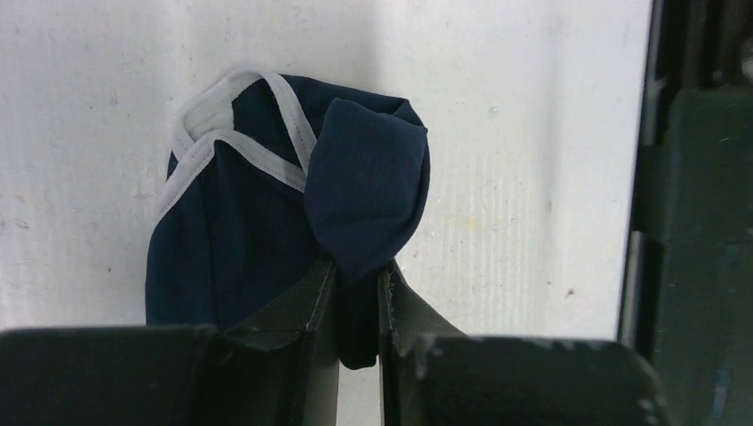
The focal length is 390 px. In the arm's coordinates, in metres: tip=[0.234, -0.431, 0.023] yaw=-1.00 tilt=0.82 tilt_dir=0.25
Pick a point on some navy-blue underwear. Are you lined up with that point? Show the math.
Navy-blue underwear: pixel (266, 222)
Spot straight below the gripper: (352, 255)
Error right in the image ~ -0.035 m
Error up in the image ~ 0.016 m
Image right, in the arm's axes = (cos(yaw), sin(yaw)) = (cos(-1.00), sin(-1.00)) = (0.540, -0.841)
Image up, in the arm's axes = (-sin(yaw), cos(yaw)) = (0.841, 0.540)
Move = error right * image right + error up * image up = -0.035 * (0.540, -0.841) + 0.016 * (0.841, 0.540) = (-0.005, 0.038) m
Goal = tip + move = (0.234, -0.431) + (-0.005, 0.038) = (0.229, -0.393) m
Length of the move = sqrt((-0.005)**2 + 0.038**2) = 0.038 m
Lined up (within 0.02 m)? 0.038 >= 0.02, so no
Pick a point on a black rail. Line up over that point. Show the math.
Black rail: pixel (693, 213)
Spot straight below the gripper: (352, 255)
Error right in the image ~ 0.214 m
Error up in the image ~ 0.011 m
Image right, in the arm's axes = (cos(yaw), sin(yaw)) = (cos(-1.00), sin(-1.00)) = (0.540, -0.841)
Image up, in the arm's axes = (-sin(yaw), cos(yaw)) = (0.841, 0.540)
Move = error right * image right + error up * image up = 0.214 * (0.540, -0.841) + 0.011 * (0.841, 0.540) = (0.125, -0.174) m
Goal = tip + move = (0.234, -0.431) + (0.125, -0.174) = (0.359, -0.605) m
Length of the move = sqrt(0.125**2 + (-0.174)**2) = 0.214 m
Lined up before moving (within 0.02 m)? 0.214 >= 0.02, so no
